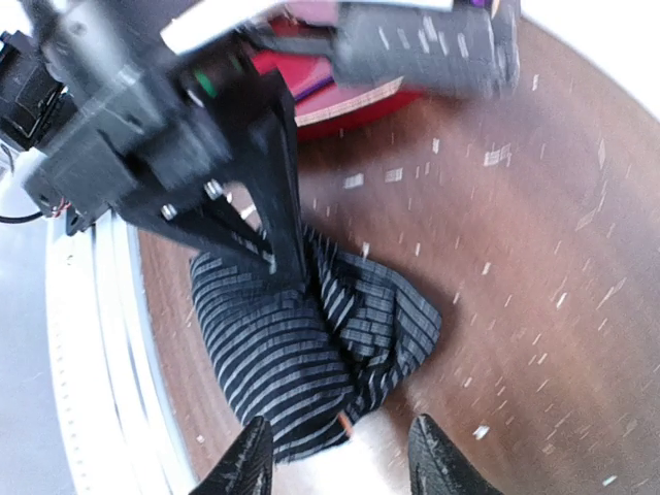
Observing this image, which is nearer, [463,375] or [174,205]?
[174,205]

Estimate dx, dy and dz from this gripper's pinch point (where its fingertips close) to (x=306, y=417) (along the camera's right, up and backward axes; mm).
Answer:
(-12, -8, -26)

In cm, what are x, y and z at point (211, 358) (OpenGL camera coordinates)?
(-5.3, -4.9, -14.0)

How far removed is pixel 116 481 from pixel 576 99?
15.42 inches

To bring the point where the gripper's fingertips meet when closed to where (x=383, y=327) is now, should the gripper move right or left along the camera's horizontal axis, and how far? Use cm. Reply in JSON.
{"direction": "right", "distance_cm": 1.9}

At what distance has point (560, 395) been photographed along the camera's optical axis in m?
0.12

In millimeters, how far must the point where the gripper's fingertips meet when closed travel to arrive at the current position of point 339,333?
56

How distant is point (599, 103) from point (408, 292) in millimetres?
167

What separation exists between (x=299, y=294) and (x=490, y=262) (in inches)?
3.53

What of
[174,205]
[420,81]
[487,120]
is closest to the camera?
[420,81]

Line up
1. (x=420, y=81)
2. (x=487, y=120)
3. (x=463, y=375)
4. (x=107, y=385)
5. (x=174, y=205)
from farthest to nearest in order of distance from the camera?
(x=107, y=385), (x=487, y=120), (x=463, y=375), (x=174, y=205), (x=420, y=81)

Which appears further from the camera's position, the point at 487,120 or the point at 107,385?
the point at 107,385

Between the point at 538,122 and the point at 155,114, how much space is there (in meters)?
0.19

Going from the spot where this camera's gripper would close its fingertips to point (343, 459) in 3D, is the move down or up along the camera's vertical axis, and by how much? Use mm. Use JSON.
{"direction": "down", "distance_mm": 46}

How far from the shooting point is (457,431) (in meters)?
0.13

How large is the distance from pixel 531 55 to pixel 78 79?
0.800 ft

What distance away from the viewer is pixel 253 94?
4.16 inches

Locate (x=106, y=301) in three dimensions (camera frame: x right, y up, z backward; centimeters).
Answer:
(-17.3, -4.3, -22.7)

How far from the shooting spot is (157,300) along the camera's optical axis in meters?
0.21

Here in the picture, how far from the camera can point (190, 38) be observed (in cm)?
7.6

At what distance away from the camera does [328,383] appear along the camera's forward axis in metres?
0.13

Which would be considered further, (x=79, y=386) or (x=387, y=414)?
(x=79, y=386)

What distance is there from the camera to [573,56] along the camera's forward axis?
0.17 meters

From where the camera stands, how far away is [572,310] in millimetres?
134

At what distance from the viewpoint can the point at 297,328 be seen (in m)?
0.14

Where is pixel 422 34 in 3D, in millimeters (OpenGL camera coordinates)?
(21, 51, -73)

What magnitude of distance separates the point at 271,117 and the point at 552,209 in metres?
0.14
